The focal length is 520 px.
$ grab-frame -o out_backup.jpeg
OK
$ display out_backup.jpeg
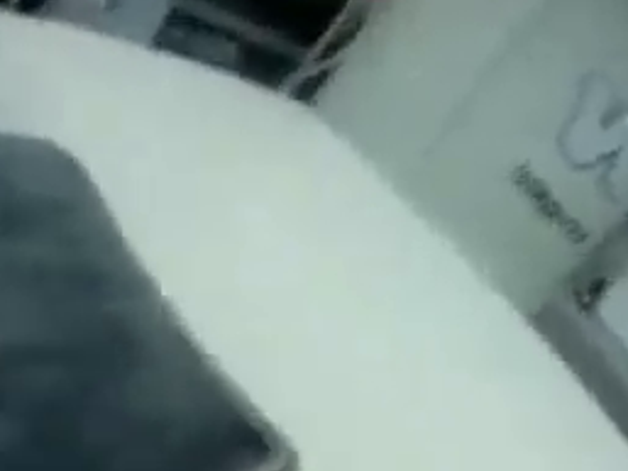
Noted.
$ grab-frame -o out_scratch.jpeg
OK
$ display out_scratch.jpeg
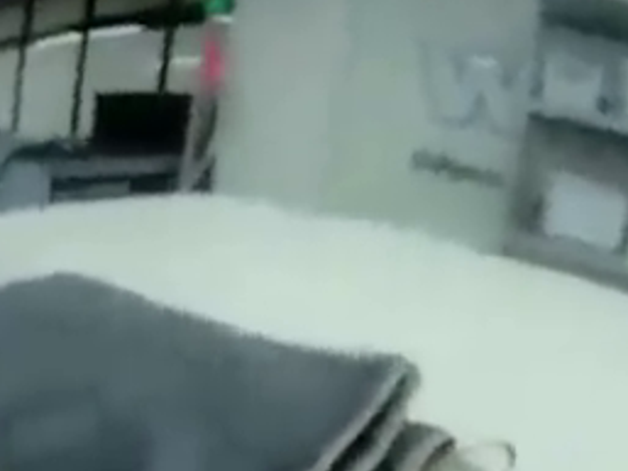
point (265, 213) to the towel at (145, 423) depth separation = 0.87 m
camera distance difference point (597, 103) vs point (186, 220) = 1.35 m
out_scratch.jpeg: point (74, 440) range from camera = 0.19 m
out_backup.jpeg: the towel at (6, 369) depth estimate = 0.19 m
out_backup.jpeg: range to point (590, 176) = 2.49 m
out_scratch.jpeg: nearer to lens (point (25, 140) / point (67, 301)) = point (67, 301)
